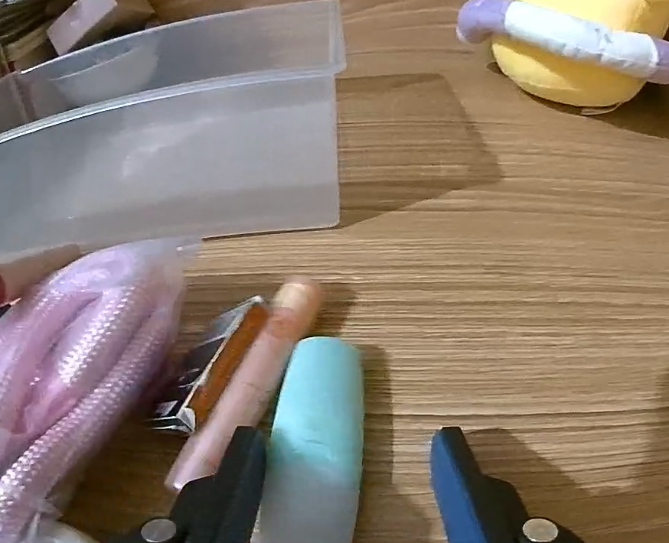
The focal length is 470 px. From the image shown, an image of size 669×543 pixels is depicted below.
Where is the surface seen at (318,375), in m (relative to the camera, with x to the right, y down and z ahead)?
(-0.005, 0.029, 0.129)

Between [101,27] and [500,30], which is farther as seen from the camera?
[101,27]

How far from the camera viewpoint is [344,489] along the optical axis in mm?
101

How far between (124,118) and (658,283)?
0.22m

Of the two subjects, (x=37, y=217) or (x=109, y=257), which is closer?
(x=109, y=257)

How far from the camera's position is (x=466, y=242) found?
191 mm

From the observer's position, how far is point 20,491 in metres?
0.09

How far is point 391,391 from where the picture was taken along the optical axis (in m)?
0.14

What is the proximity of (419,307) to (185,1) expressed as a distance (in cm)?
37.9

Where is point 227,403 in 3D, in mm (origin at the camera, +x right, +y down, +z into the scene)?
(-30, 36, 126)

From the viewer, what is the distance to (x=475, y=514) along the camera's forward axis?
0.242 feet

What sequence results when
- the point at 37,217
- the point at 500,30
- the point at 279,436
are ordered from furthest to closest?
the point at 500,30 → the point at 37,217 → the point at 279,436

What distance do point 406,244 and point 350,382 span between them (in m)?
0.08

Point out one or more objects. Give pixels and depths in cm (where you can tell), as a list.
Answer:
- bagged pink rope [48,383]
- pink tube [270,352]: 13.9 cm
- clear plastic bin [107,162]
- yellow chick plush [582,2]: 21.3 cm
- mint-green case [315,450]: 10.6 cm

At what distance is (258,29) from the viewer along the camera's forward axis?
0.28 metres

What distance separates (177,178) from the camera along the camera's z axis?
0.18 meters

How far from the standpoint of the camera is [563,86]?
26.0 centimetres

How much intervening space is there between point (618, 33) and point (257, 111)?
20.1 centimetres
